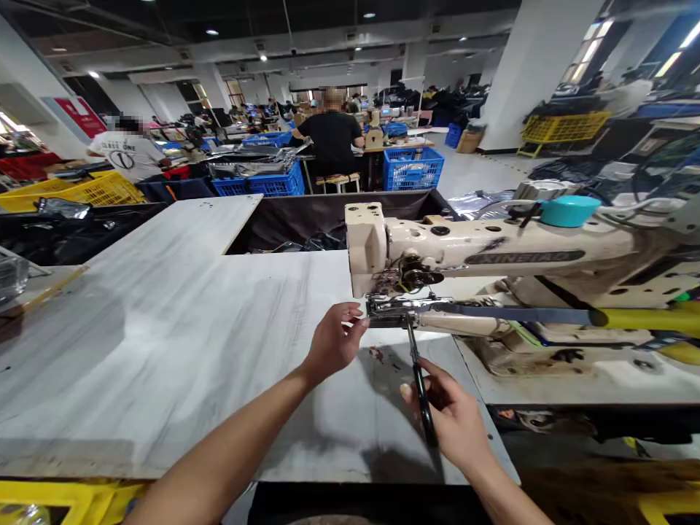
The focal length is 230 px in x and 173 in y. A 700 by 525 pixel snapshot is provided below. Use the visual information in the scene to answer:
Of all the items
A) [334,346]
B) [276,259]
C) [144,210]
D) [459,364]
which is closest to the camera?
[334,346]

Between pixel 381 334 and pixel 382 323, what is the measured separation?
16.5 cm

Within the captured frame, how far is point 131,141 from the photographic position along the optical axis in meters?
1.731

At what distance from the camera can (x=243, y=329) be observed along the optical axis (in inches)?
22.23

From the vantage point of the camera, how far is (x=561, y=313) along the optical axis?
335 millimetres

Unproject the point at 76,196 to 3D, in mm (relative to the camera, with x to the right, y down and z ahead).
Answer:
(-2363, -757, 1810)

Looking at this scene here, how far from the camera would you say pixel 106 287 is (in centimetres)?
72.8

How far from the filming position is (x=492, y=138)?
4.002 m

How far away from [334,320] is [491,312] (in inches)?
9.46

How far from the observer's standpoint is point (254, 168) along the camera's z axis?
1.606 meters

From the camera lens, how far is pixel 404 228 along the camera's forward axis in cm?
25.8

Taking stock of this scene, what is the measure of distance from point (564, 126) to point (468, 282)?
183.99 inches

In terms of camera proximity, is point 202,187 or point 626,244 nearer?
point 626,244

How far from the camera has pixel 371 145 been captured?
219.4 cm

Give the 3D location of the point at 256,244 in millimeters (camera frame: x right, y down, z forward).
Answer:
(-780, -195, 1840)

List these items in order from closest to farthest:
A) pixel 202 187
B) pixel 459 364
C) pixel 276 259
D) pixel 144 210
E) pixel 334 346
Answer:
pixel 334 346 < pixel 459 364 < pixel 276 259 < pixel 144 210 < pixel 202 187

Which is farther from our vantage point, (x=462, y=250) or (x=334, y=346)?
(x=334, y=346)

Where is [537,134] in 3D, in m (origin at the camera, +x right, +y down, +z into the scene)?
(2.883, -2.613, 3.646)

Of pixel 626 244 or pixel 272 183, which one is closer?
pixel 626 244

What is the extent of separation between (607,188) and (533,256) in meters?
0.603

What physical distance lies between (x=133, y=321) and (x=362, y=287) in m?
0.713

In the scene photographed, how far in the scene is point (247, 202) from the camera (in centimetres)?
137.8

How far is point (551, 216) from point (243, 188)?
1.948 m
